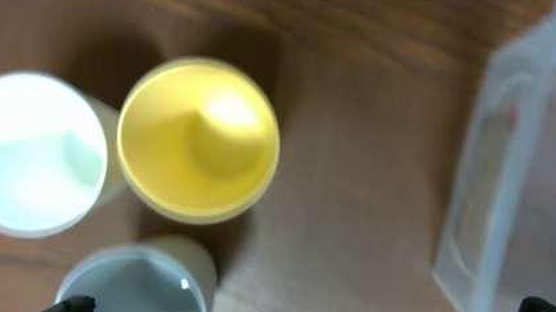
- The yellow bowl near x=196, y=122 stays put; if you carried the white cup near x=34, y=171 there, would you move it right or left across the image?
- right
- Does the yellow bowl near x=196, y=122 have a width above 3 cm? Write 1 for yes and 0 for no.
- 1
- Down or up in the picture: which way must the yellow bowl near x=196, y=122 go to end up at the white cup?
- down
